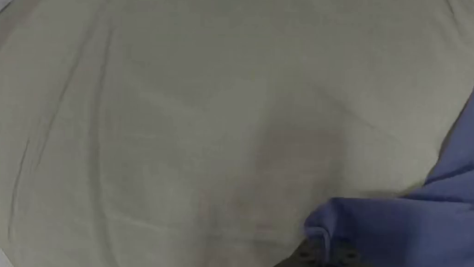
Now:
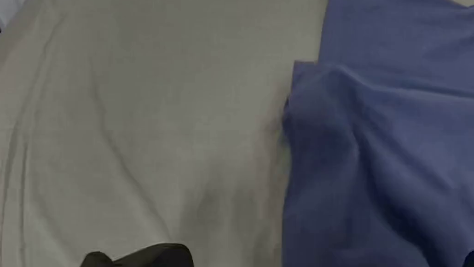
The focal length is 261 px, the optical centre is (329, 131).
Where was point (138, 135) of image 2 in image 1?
[272, 13]
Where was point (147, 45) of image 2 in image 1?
out of view
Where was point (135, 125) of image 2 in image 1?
[266, 7]
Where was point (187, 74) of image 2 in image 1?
out of view
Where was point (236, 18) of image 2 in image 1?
out of view
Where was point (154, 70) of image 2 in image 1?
out of view
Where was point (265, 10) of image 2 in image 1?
out of view
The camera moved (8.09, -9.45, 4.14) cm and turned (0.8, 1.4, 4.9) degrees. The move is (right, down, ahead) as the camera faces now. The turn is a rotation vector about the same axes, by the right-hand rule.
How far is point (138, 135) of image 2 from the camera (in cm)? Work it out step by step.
Same point in image 1: (272, 13)
Lens distortion: too large to triangulate
Depth by eye ≈ 16.1 cm
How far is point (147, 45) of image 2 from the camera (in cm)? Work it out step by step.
Same point in image 1: out of view, so can't triangulate
Depth by eye ≈ 20.7 cm
